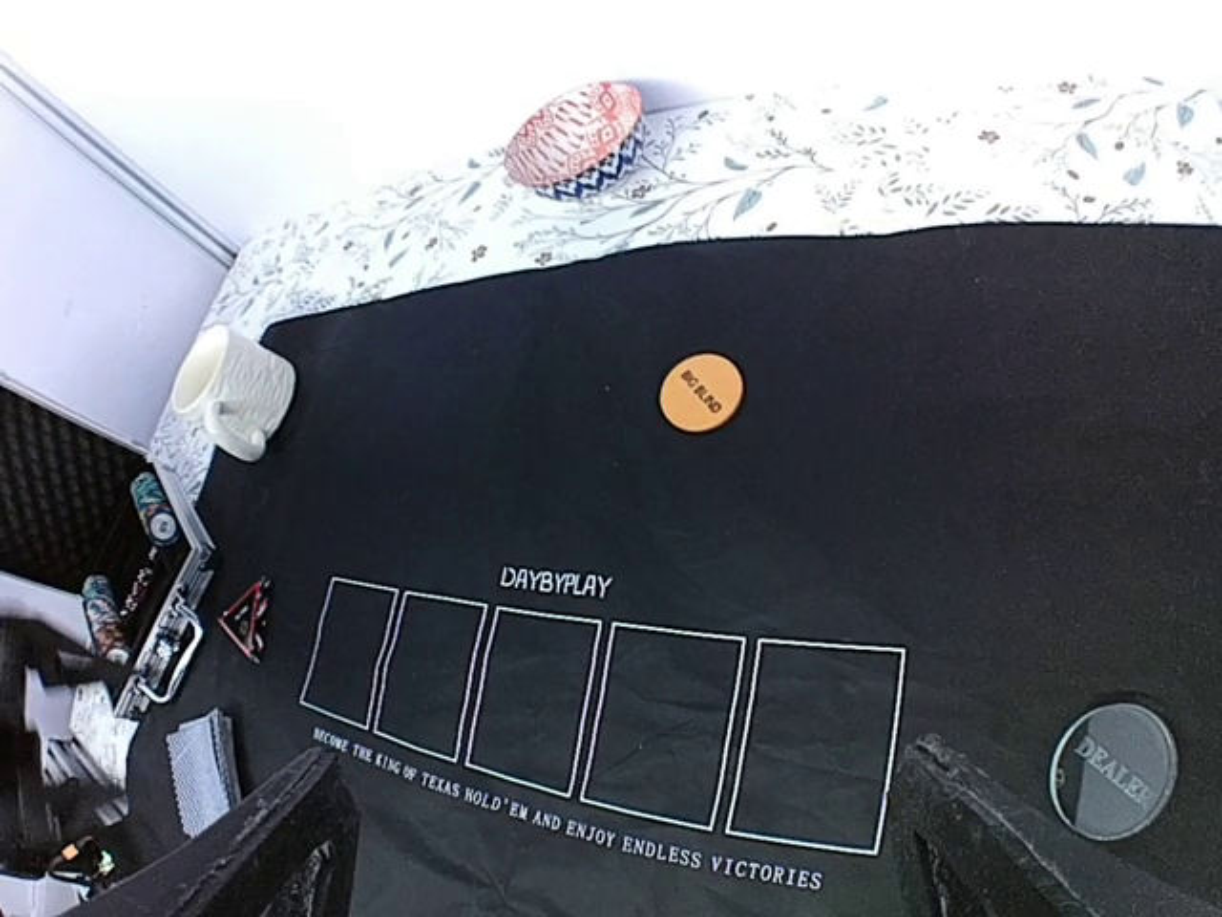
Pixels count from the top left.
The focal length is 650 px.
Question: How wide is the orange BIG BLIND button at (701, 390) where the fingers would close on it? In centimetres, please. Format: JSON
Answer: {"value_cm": 4.8}

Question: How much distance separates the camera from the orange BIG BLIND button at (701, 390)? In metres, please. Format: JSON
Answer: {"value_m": 0.366}

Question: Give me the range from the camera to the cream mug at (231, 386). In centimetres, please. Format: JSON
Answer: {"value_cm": 49.4}

